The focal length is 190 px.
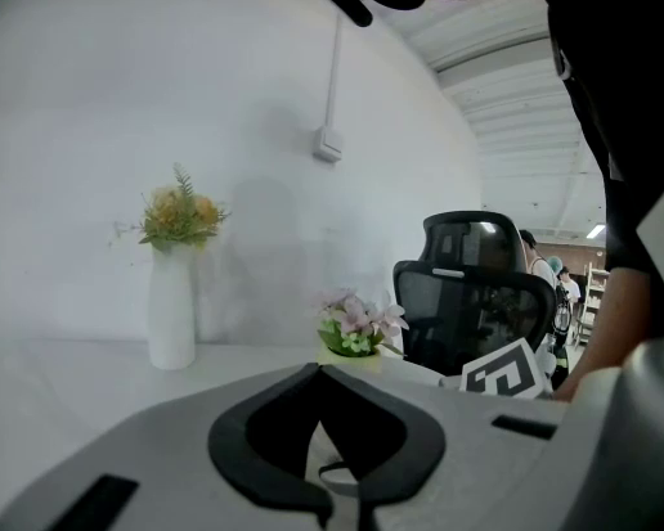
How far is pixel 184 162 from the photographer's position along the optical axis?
34.3 centimetres

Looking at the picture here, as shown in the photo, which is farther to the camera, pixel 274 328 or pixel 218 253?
pixel 274 328

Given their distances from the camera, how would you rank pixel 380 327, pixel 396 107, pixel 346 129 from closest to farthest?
pixel 380 327 < pixel 346 129 < pixel 396 107

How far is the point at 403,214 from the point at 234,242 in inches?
27.44

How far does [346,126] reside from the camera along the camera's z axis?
1.955ft

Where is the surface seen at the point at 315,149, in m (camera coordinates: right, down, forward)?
(-0.045, -0.351, 0.538)

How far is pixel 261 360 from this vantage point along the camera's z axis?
0.390 metres

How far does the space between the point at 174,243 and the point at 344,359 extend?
0.345 meters

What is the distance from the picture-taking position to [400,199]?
80.8 cm

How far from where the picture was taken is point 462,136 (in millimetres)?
1296

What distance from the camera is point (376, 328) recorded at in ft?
1.000

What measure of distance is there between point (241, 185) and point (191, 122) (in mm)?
203

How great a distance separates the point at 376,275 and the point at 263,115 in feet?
2.160

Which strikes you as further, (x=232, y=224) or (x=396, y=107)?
(x=396, y=107)

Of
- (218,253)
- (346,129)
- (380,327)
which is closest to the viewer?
(380,327)

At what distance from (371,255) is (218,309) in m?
0.544

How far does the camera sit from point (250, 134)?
0.422 m

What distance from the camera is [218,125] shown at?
0.371 metres

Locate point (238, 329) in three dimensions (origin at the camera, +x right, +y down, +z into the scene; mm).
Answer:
(-245, 170, 463)

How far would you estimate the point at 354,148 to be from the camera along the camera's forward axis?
0.626m

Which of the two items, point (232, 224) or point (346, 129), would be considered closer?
point (232, 224)

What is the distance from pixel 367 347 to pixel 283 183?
449mm

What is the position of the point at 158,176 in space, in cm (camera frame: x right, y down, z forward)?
(-37.5, -20.1, 31.5)
